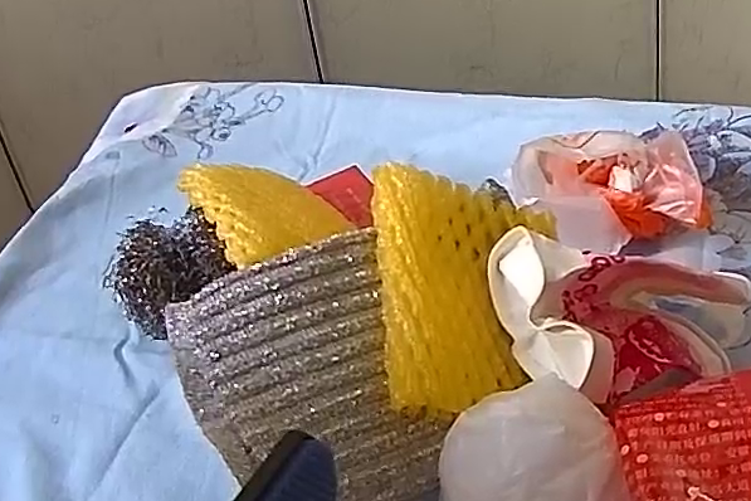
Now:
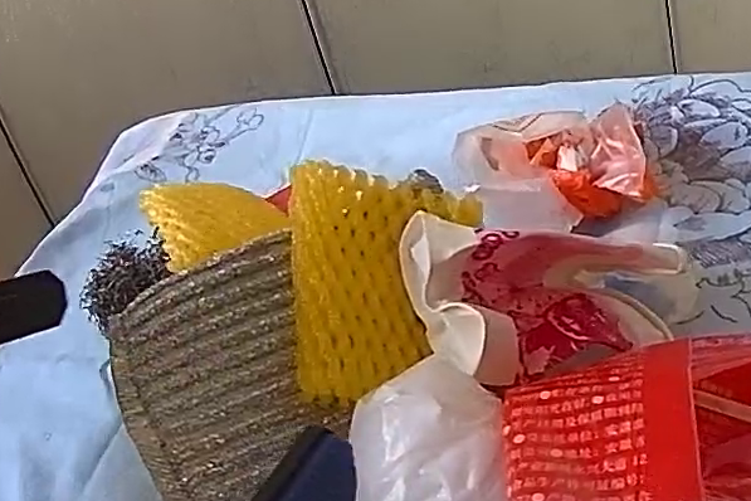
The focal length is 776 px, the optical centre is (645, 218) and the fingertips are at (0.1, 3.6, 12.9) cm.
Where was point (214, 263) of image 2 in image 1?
[289, 259]
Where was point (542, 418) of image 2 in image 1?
[660, 439]
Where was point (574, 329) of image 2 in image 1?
[655, 351]
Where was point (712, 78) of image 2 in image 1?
[750, 112]
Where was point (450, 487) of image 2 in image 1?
out of view
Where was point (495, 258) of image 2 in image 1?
[596, 280]
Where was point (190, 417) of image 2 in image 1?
[274, 421]
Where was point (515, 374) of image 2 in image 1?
[608, 393]
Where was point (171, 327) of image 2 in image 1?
[245, 324]
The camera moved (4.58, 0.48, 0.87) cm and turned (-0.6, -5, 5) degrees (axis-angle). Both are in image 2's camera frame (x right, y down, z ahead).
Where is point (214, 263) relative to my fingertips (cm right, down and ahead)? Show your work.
In image 1: (289, 259)
Lens distortion: too large to triangulate
Depth by eye: about 20.7 cm
Right of the camera: about -13.0 cm
Down from the camera: about 1.4 cm
From the fingertips = (right, down, depth) - fingertips = (-13.0, 1.4, 20.7) - (0.1, 3.6, 12.9) = (-13.1, -2.2, 7.8) cm
If I closed now, would that point be between the fingertips? no
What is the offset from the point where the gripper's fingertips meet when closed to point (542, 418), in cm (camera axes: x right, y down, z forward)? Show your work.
In image 1: (660, 439)
Lens distortion: small
With the camera's turn undone = (660, 439) rotated by (0.6, 5, -5) degrees = (747, 427)
Disparity in x = 747 - 542 = 205 px
Pixels from centre = 747 - 645 = 102 px
Depth = (focal length * move right - pixels from centre * move ahead) / disparity = (776 * 4.58 - 102 * 0.87) / 205 = (3554.08 - 88.74) / 205 = 3465.34 / 205 = 16.9 cm
Right of the camera: about -2.3 cm
Down from the camera: about 4.5 cm
From the fingertips = (right, down, depth) - fingertips = (-2.3, 4.5, 16.9) - (0.1, 3.6, 12.9) = (-2.4, 0.9, 4.0) cm
If I closed now, would that point be between the fingertips? no
